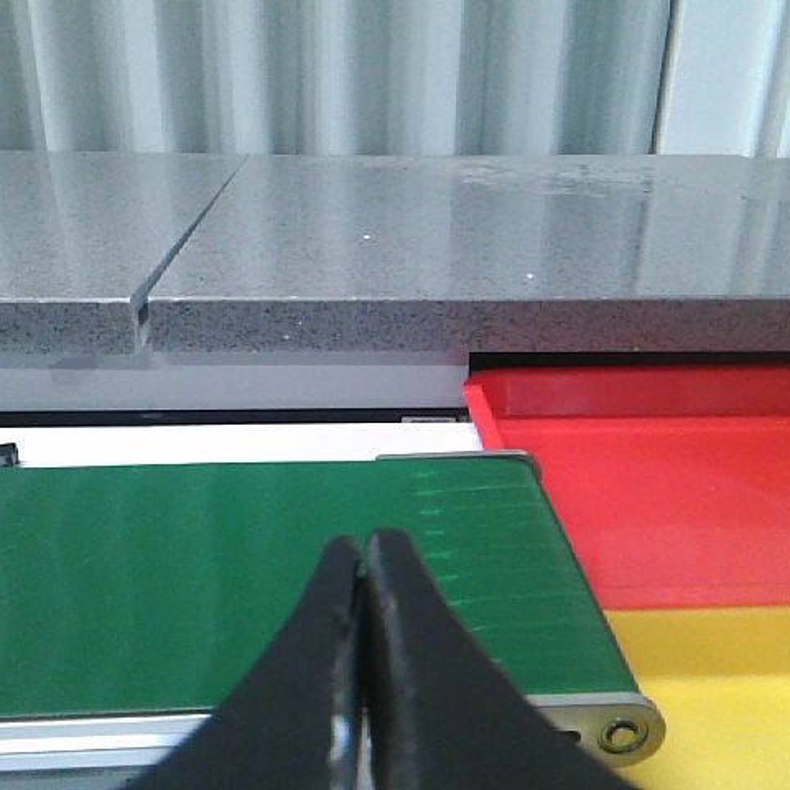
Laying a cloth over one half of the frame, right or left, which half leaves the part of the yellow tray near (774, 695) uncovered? left
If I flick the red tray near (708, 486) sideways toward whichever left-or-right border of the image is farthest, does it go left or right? left
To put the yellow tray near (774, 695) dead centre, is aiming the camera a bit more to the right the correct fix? yes
